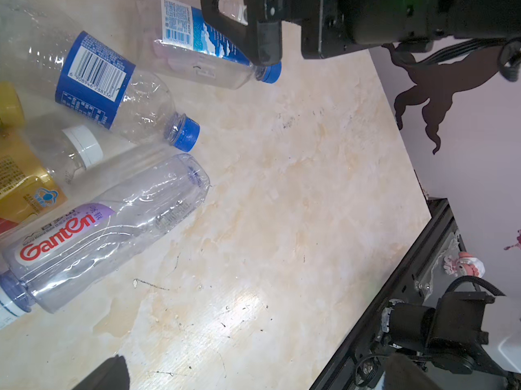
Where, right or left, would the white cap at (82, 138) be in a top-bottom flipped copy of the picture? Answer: left
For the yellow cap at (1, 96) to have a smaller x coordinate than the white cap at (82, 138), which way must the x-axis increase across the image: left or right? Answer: right
